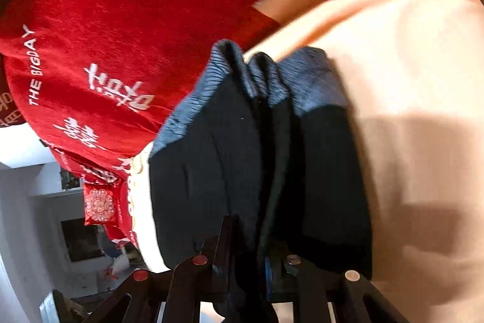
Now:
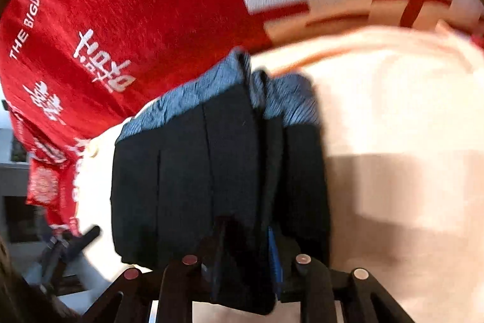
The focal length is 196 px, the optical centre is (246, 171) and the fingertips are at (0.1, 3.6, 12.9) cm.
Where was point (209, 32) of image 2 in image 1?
[204, 33]
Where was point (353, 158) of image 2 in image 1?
[393, 136]
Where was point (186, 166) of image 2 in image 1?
[203, 174]
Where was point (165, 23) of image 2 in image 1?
[156, 38]
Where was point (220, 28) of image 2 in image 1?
[211, 24]
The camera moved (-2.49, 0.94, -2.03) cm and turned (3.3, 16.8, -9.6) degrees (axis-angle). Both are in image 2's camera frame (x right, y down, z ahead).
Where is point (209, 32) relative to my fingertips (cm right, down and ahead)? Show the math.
In image 1: (204, 33)
Lens distortion: too large to triangulate
Depth: about 17.2 cm
Right of the camera: about -4.0 cm
Down from the camera: about -15.2 cm
From the fingertips = (right, down, depth) - fingertips = (-4.0, -15.2, 17.2) - (0.1, 3.6, 12.9) = (-4.1, -18.8, 4.3) cm
Would closing now pinch that exact spot? no
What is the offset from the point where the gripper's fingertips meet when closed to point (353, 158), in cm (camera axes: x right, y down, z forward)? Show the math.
In image 1: (393, 136)
Lens distortion: too large to triangulate
Depth: about 15.3 cm
Right of the camera: about 9.4 cm
Down from the camera: about -1.2 cm
From the fingertips = (right, down, depth) - fingertips = (9.4, -1.2, 15.3) - (0.1, 3.6, 12.9) = (9.3, -4.8, 2.4) cm
Would closing now pinch that exact spot? no
